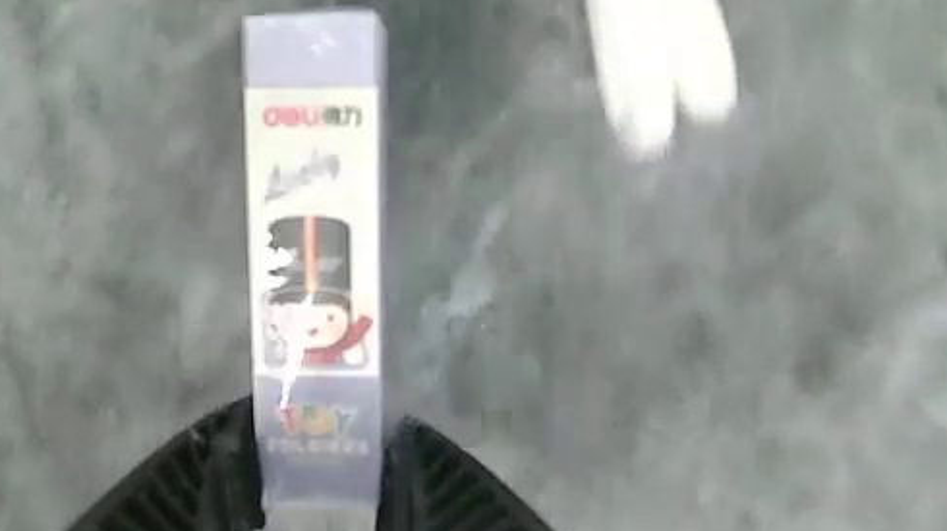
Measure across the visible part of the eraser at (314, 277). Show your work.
Real span ≈ 6.8 cm
Edges: (314, 12), (314, 504)
Apparent span = 504 − 12 = 492 px
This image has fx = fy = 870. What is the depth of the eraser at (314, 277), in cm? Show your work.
Depth = focal length × real span ÷ apparent span = 870 × 6.8 ÷ 492 = 12.0 cm
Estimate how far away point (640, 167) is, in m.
0.14
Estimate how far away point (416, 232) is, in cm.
14.1
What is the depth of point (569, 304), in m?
0.14
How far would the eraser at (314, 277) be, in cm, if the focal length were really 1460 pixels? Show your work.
Depth = focal length × real span ÷ apparent span = 1460 × 6.8 ÷ 492 = 20.2 cm
